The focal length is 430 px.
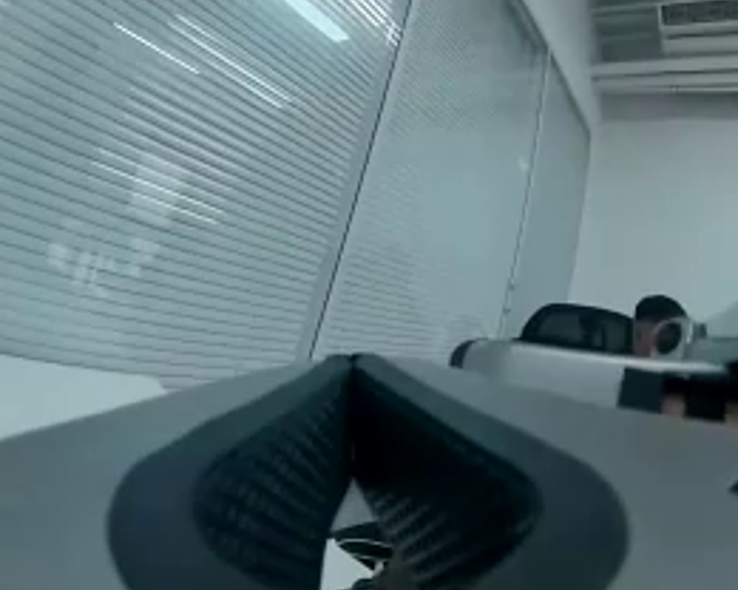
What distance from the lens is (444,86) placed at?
46.44 inches

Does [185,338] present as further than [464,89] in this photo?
No

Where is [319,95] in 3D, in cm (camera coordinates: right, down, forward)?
(-10.5, -41.7, 83.0)

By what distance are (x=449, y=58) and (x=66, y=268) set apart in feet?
3.836

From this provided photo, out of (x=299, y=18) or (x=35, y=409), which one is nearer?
(x=35, y=409)

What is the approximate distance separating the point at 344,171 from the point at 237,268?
0.335 m

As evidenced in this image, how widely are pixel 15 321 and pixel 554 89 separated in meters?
2.380

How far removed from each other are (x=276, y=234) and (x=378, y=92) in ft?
1.464

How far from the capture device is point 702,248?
8.144 ft

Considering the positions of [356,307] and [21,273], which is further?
[356,307]

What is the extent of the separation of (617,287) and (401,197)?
218.3 cm

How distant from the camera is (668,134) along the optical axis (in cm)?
260.1

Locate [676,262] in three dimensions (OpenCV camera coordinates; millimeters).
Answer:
(2000, -93, 2541)

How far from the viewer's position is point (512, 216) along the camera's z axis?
1741 mm

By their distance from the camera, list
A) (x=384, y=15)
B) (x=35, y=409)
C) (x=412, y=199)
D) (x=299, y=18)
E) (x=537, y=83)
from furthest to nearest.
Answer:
(x=537, y=83) > (x=412, y=199) > (x=384, y=15) > (x=299, y=18) > (x=35, y=409)

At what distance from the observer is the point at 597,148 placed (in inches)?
109.41

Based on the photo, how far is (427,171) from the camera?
1.190 metres

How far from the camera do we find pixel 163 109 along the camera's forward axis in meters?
0.597

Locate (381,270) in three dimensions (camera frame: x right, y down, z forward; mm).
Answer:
(33, -60, 1121)

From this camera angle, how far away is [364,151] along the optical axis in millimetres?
974

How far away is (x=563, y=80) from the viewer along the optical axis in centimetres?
205.5

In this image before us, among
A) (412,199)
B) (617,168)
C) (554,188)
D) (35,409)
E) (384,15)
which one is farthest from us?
(617,168)

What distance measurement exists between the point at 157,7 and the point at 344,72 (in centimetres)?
45.2
